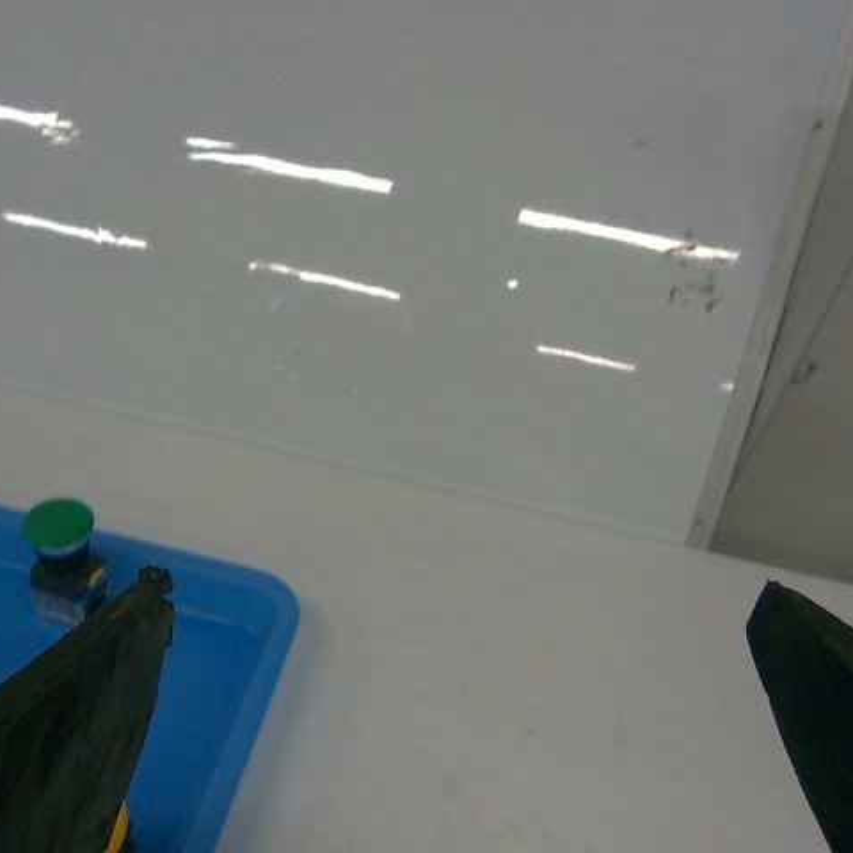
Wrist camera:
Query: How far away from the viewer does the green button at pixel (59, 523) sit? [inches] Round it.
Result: 16
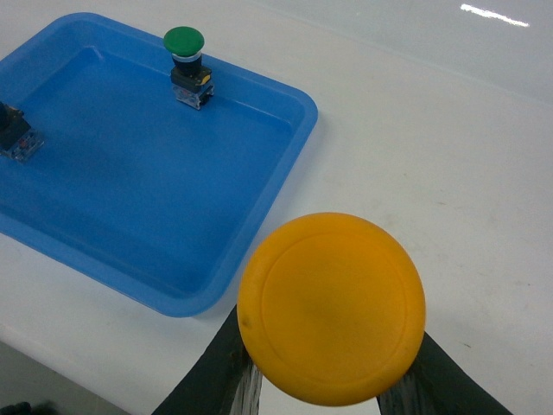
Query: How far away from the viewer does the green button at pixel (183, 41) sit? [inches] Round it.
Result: 13
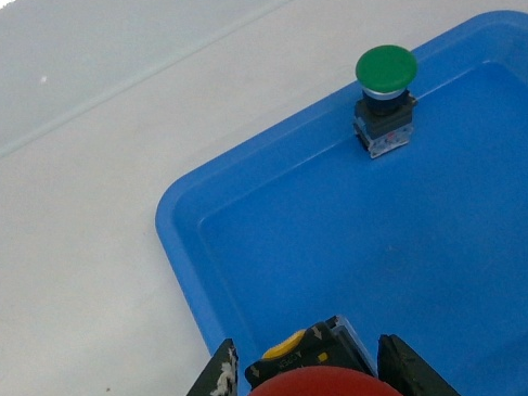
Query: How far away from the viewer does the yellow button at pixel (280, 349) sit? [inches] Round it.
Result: 4
